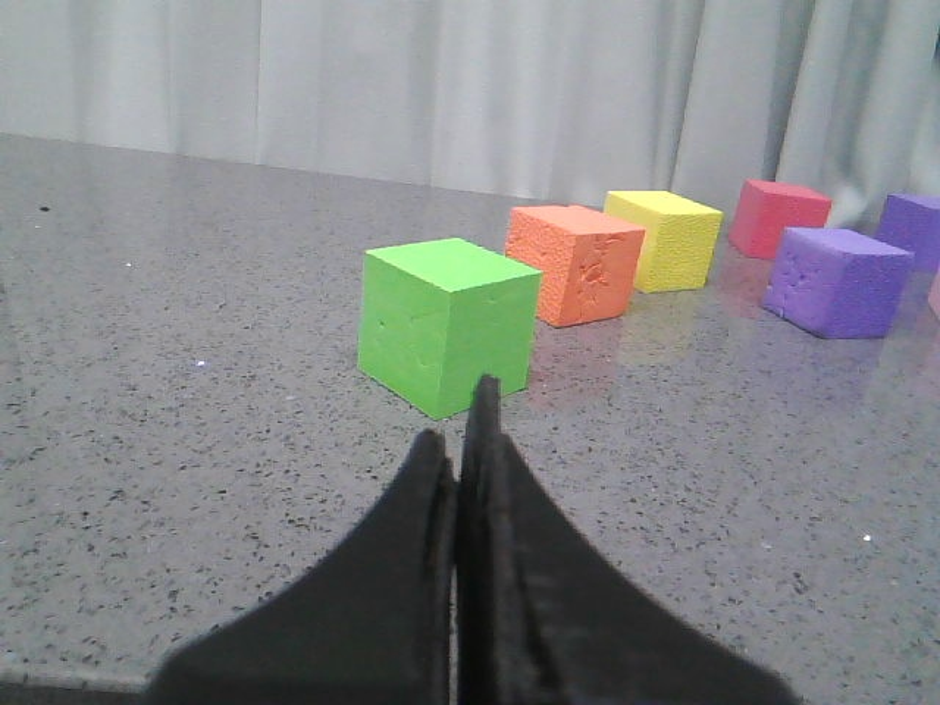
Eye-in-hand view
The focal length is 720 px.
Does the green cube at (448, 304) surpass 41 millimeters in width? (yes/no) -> Yes
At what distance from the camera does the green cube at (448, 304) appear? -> ~11.8 inches
